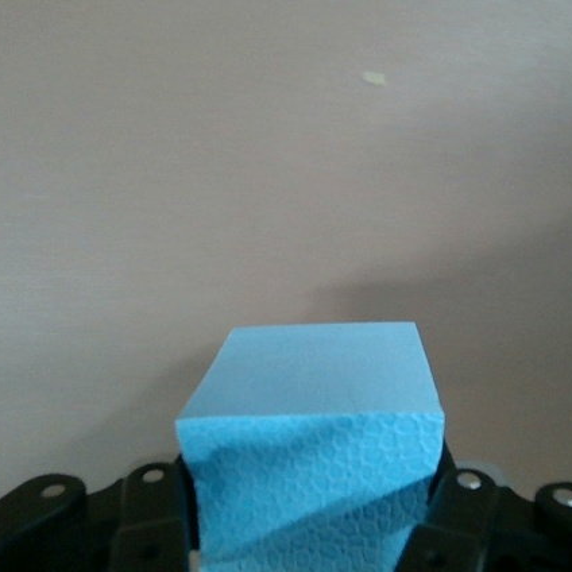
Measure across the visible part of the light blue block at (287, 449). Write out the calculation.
True size ≈ 5.9 cm
Edge pixels: (183, 452), (442, 445)
Apparent size = sqrt((442 - 183)^2 + (452 - 445)^2) = 259 px
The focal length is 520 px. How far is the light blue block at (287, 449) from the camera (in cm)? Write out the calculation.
Depth = focal length * true size / apparent size = 520 * 5.9 / 259 = 11.8 cm
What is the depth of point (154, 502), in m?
0.104
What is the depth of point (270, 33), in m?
0.219
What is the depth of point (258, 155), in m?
0.221
